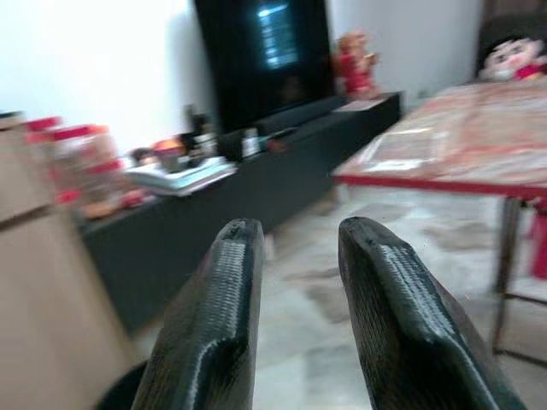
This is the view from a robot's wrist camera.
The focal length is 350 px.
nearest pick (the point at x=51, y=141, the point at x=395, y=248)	the point at x=395, y=248
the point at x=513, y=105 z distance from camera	777 mm
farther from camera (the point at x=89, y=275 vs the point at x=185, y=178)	the point at x=185, y=178
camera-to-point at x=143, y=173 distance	1140 mm
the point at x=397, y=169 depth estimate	503 mm
